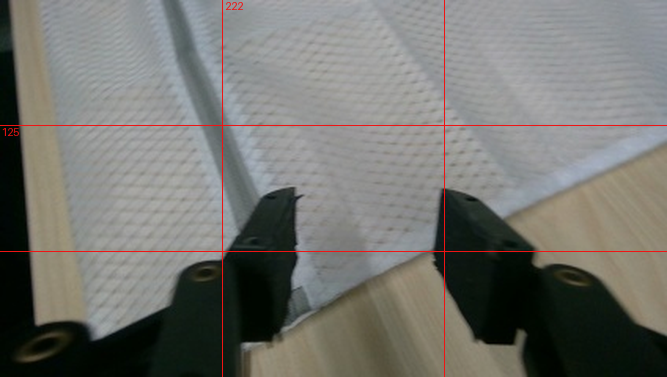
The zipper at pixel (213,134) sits 18.2 cm from the camera.
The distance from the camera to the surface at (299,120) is 18.4 cm.
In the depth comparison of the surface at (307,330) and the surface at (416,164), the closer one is the surface at (307,330).
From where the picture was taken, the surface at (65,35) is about 21.5 cm away.
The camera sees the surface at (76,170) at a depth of 17.6 cm.
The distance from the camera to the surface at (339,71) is 19.7 cm.
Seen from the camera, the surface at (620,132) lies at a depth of 17.8 cm.
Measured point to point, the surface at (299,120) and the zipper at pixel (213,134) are 4.7 cm apart.
